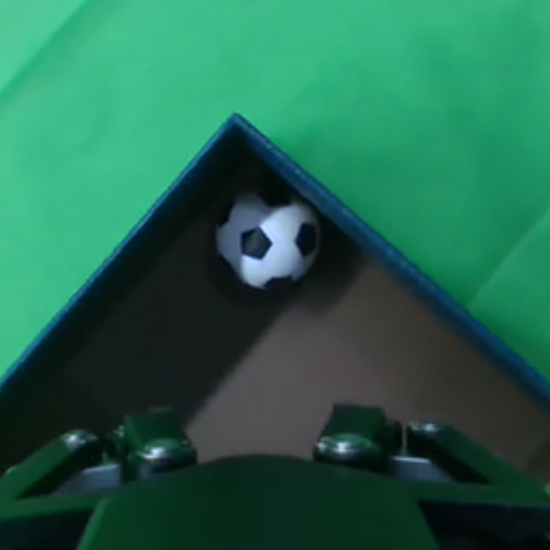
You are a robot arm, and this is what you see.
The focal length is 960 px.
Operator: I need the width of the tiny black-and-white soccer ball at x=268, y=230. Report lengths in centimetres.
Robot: 3.3 centimetres
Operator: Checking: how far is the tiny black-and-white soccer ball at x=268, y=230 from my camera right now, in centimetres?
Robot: 30.9 centimetres
